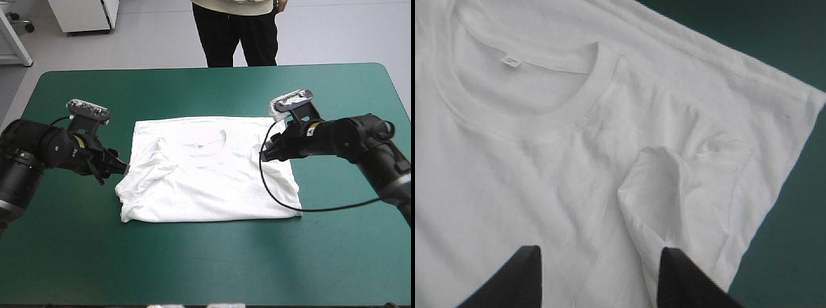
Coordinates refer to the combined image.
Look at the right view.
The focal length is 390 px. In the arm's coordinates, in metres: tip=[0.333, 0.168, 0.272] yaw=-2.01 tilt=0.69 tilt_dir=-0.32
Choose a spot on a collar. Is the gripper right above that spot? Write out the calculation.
Collar: pixel (525, 106)
Spot straight below the gripper: (616, 291)
Offset right in the image ≈ -0.079 m
Offset up in the image ≈ 0.153 m
Image right, in the arm's axes = (cos(yaw), sin(yaw)) = (cos(-2.01), sin(-2.01)) = (-0.425, -0.905)
Image up, in the arm's axes = (-sin(yaw), cos(yaw)) = (0.905, -0.425)
Move = offset right × image right + offset up × image up = -0.079 × (-0.425, -0.905) + 0.153 × (0.905, -0.425) = (0.172, 0.006) m
Goal = tip + move = (0.333, 0.168) + (0.172, 0.006) = (0.505, 0.174) m
Length of the move = √(0.172² + 0.006²) = 0.172 m
Lined up (within 0.02 m)? 0.172 ≥ 0.02, so no
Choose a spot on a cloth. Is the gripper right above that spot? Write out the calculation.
Cloth: pixel (485, 199)
Spot straight below the gripper: (616, 291)
Offset right in the image ≈ -0.107 m
Offset up in the image ≈ 0.070 m
Image right, in the arm's axes = (cos(yaw), sin(yaw)) = (cos(-2.01), sin(-2.01)) = (-0.425, -0.905)
Image up, in the arm's axes = (-sin(yaw), cos(yaw)) = (0.905, -0.425)
Move = offset right × image right + offset up × image up = -0.107 × (-0.425, -0.905) + 0.070 × (0.905, -0.425) = (0.109, 0.067) m
Goal = tip + move = (0.333, 0.168) + (0.109, 0.067) = (0.442, 0.235) m
Length of the move = √(0.109² + 0.067²) = 0.128 m
Lined up (within 0.02 m)? 0.128 ≥ 0.02, so no
